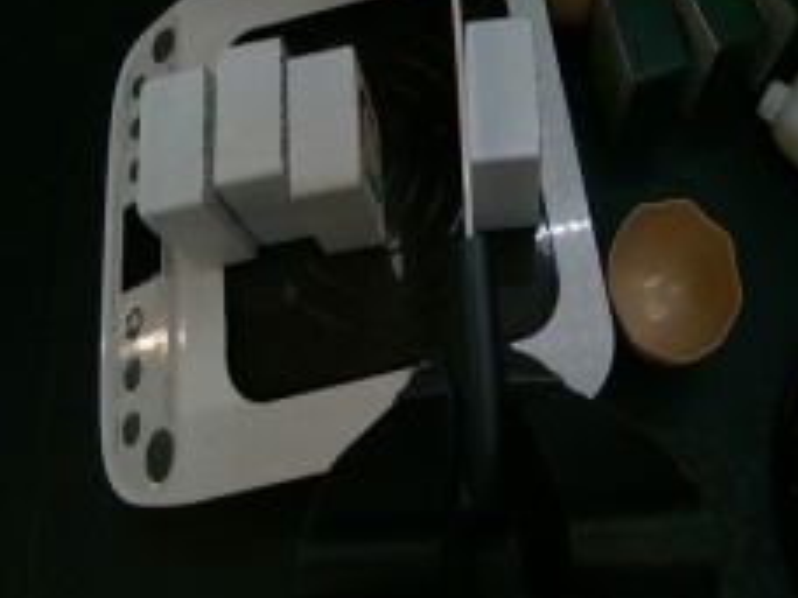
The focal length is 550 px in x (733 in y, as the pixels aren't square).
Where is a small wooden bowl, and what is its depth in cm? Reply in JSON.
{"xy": [677, 271], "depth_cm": 19.9}
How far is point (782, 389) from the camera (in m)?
0.192
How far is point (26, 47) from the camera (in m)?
0.267
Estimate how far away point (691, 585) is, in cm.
7.1
